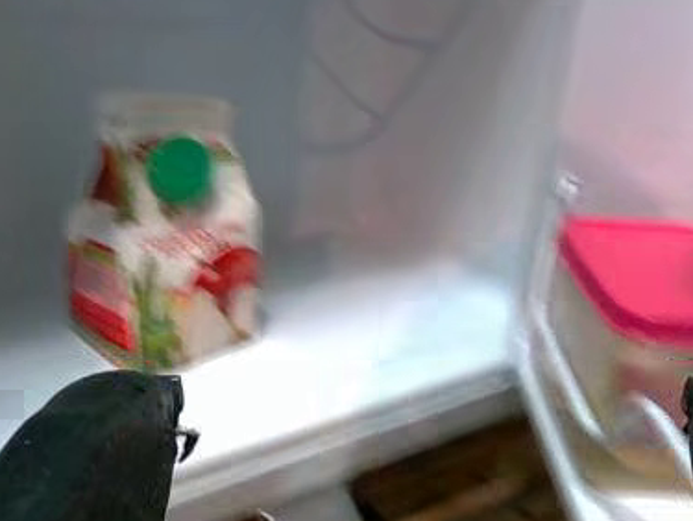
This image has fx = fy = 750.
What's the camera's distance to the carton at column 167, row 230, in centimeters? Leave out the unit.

32.2

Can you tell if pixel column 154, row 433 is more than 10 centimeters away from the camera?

No

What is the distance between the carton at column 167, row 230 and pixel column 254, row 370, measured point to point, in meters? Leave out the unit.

0.077

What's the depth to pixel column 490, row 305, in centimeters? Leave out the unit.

43.0

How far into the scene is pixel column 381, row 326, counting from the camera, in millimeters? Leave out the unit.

401

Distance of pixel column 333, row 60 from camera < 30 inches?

Yes

